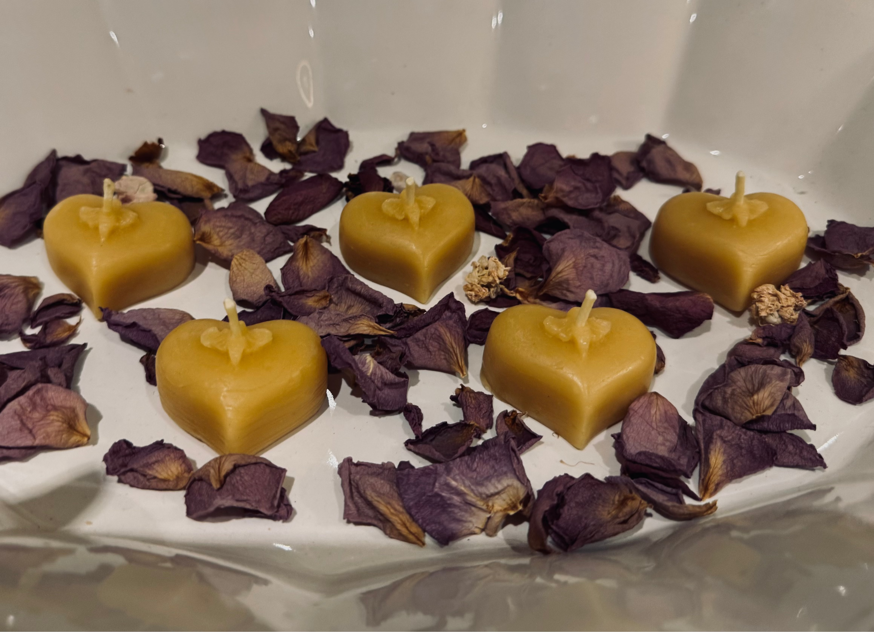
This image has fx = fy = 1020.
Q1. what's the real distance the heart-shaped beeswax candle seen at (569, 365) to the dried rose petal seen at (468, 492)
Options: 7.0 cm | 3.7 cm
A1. 3.7 cm

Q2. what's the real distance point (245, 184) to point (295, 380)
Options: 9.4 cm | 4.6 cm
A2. 9.4 cm

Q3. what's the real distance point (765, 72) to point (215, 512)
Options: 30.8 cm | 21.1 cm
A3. 21.1 cm

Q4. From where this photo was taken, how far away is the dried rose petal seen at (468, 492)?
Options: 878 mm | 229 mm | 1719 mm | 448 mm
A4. 229 mm

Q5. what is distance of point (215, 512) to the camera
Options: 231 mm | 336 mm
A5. 231 mm

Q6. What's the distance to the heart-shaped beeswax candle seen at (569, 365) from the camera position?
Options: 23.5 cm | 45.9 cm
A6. 23.5 cm

